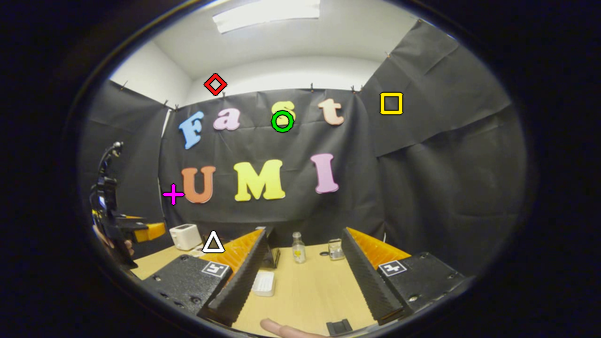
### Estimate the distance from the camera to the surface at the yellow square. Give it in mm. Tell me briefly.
787 mm.

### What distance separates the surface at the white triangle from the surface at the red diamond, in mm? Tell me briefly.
About 2076 mm.

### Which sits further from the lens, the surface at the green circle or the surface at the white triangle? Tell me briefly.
The surface at the green circle, I'd say.

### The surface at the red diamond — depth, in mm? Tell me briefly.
Roughly 1456 mm.

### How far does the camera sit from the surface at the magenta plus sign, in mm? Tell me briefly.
Approximately 893 mm.

